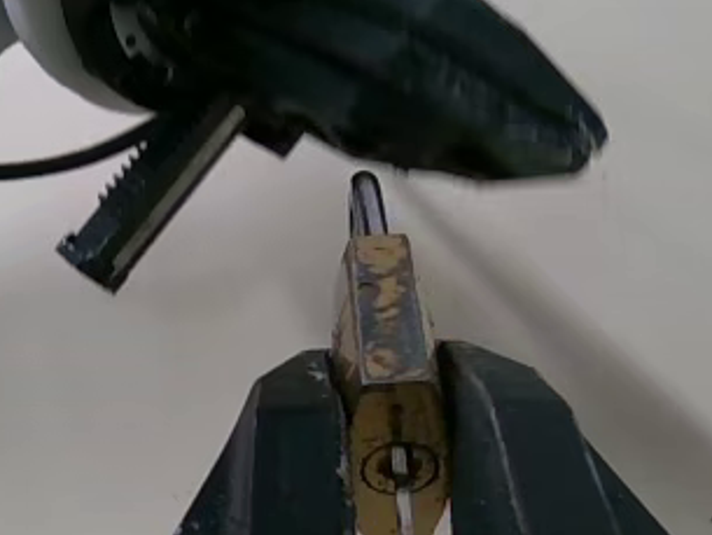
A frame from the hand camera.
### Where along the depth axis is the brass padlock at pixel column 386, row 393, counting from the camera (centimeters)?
Approximately 8.9 cm.

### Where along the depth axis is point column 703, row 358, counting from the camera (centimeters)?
Approximately 22.3 cm.

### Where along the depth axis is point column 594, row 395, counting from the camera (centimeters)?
Approximately 22.7 cm.

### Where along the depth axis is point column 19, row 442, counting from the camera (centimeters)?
Approximately 27.2 cm.

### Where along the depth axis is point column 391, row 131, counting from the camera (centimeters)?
Approximately 13.8 cm.

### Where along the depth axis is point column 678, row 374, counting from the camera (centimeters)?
Approximately 22.2 cm.

